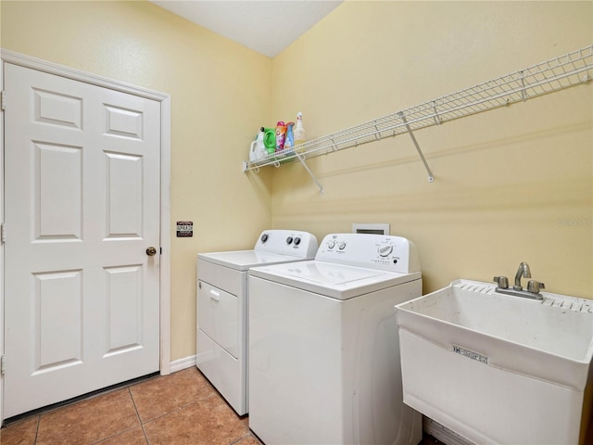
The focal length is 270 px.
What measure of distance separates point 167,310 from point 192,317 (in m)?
0.21

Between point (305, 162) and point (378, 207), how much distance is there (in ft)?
2.40

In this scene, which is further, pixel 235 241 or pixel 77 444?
pixel 235 241

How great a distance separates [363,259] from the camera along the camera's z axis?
1.52m

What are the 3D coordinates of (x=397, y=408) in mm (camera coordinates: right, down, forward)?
(450, 832, 1229)

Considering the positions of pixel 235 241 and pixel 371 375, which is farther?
pixel 235 241

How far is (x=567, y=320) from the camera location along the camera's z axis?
95cm

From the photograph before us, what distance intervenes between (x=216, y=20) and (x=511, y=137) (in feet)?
6.97

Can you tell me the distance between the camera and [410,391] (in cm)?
96

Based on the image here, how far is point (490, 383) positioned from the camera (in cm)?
76

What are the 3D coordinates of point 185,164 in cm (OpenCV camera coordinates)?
(-83, -44, 207)

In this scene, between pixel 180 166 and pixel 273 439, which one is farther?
pixel 180 166

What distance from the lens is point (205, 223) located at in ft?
7.08

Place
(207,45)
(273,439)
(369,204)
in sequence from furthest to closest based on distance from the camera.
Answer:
(207,45)
(369,204)
(273,439)

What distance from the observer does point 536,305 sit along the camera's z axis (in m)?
1.01

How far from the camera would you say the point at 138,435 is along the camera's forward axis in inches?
55.7

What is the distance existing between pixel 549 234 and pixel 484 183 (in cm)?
32

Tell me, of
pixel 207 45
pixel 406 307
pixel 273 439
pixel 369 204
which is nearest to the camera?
pixel 406 307

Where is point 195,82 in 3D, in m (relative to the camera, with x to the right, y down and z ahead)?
(-0.78, -1.08, 2.13)

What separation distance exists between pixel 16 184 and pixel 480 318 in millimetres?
2418

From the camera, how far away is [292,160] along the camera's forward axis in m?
2.29

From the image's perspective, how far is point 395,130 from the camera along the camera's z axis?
1576 millimetres

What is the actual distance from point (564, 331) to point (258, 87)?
101 inches
